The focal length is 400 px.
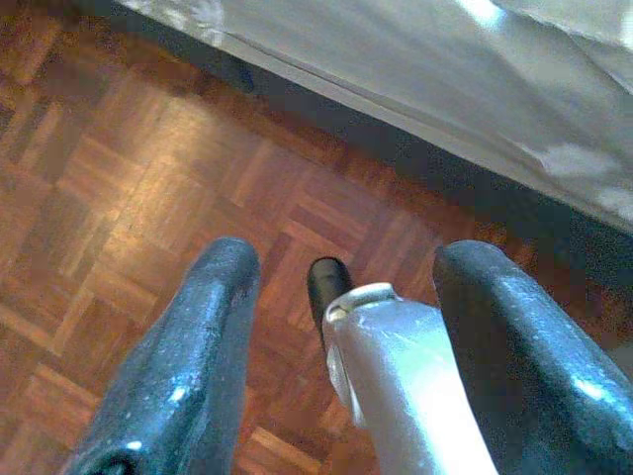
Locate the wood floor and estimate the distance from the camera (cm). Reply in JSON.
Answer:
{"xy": [118, 169], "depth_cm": 69.7}

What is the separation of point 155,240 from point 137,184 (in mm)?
103

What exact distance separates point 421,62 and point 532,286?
27.3 centimetres

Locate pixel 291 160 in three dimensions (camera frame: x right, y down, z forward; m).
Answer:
(-0.046, -0.133, 0.689)

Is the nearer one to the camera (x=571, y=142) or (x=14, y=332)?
(x=571, y=142)

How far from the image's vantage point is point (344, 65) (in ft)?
1.181

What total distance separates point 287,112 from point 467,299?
650mm

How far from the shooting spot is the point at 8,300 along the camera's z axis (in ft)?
2.315

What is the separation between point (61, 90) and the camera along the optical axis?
70.5 cm

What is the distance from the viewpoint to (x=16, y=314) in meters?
0.704

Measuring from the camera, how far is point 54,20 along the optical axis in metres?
0.705

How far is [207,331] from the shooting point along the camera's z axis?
0.208 feet

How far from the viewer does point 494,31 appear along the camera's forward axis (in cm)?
24.9

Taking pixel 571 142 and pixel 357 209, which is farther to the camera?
pixel 357 209

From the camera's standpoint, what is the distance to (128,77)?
69.8 cm

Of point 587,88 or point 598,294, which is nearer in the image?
point 587,88

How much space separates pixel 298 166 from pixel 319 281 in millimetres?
200

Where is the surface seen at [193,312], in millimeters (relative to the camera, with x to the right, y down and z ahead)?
(-20, 12, 66)
